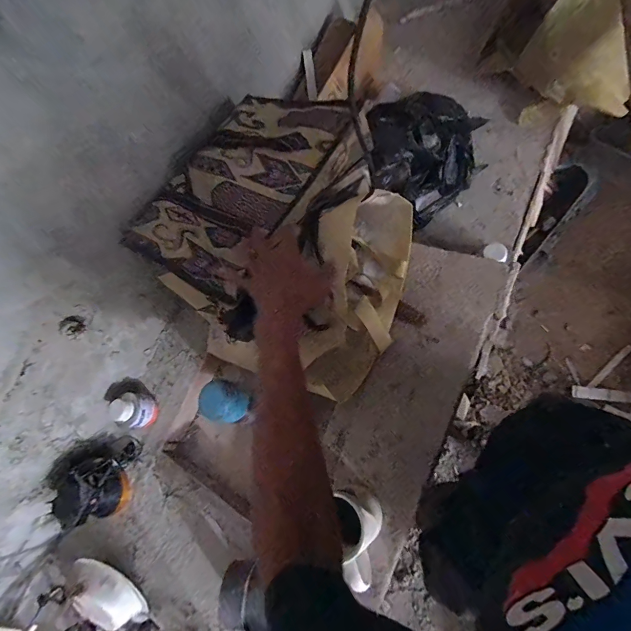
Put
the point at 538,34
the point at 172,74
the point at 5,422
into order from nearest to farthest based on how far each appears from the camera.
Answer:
1. the point at 5,422
2. the point at 172,74
3. the point at 538,34

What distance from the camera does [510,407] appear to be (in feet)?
4.216

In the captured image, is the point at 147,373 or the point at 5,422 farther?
the point at 147,373

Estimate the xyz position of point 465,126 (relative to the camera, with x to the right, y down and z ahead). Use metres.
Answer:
(0.295, -0.372, 0.728)

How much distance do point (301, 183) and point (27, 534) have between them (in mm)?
807

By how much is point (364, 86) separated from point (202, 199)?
1.901 ft

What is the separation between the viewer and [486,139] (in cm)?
84.0

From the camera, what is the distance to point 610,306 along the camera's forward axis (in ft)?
3.975

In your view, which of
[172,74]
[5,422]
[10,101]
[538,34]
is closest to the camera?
[10,101]

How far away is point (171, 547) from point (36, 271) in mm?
525

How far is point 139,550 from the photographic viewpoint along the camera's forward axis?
690 millimetres

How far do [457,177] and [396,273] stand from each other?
29.2 centimetres

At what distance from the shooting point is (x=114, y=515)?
707 mm

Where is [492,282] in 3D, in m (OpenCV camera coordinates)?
(0.288, -0.054, 0.602)

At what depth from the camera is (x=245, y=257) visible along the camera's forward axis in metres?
0.564

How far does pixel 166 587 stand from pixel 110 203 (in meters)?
0.669

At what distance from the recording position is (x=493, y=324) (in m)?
0.592

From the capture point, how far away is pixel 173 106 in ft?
2.285

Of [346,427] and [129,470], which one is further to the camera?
[129,470]

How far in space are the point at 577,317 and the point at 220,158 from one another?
48.82 inches

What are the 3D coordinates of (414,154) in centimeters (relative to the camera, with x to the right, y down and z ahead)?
(20.4, -33.2, 76.3)

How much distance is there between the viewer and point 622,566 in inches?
7.72

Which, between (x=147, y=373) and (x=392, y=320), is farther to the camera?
(x=147, y=373)
